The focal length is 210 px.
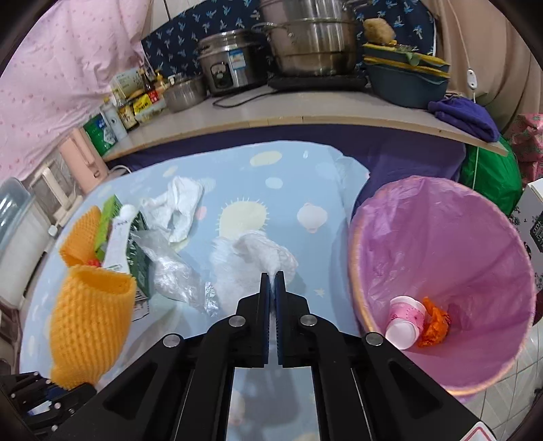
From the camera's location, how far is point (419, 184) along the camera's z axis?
208 mm

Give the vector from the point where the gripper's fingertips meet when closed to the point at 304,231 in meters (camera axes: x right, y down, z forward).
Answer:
(0.033, -0.033, 0.096)

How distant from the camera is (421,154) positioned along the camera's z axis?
1.356 ft

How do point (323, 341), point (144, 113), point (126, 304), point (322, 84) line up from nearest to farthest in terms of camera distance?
1. point (323, 341)
2. point (126, 304)
3. point (322, 84)
4. point (144, 113)

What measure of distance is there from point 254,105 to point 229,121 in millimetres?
106

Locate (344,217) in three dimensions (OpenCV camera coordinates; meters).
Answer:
(0.084, -0.012, 0.236)

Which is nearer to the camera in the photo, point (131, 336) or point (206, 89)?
point (131, 336)

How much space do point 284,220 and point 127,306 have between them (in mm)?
180

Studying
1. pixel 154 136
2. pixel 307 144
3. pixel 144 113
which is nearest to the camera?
pixel 307 144

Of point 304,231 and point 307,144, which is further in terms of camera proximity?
point 307,144

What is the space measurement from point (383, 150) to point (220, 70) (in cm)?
58.9

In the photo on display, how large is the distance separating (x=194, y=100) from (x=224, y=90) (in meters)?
0.134

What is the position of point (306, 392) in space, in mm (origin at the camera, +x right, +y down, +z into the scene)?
(26, 127, 125)

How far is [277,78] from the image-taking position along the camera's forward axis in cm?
50.6

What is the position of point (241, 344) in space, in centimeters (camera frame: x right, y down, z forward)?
(-1.2, 4.3, 6.9)

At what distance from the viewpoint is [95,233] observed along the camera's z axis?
0.780ft

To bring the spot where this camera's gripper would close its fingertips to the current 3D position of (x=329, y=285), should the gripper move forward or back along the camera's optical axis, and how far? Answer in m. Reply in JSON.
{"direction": "forward", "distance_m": 0.053}

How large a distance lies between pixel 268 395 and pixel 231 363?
0.107m

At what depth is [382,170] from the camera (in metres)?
0.486

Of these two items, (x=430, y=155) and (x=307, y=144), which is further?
(x=430, y=155)

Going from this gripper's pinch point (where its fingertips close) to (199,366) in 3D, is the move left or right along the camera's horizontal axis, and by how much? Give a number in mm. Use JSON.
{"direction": "left", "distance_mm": 24}

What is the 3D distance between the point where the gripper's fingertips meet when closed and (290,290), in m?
0.061

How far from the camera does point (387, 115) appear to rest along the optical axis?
330 millimetres

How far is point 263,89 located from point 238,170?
1.620 ft

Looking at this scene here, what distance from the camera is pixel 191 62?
806mm

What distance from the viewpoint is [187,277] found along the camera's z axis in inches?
7.50

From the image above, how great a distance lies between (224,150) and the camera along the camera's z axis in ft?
1.269
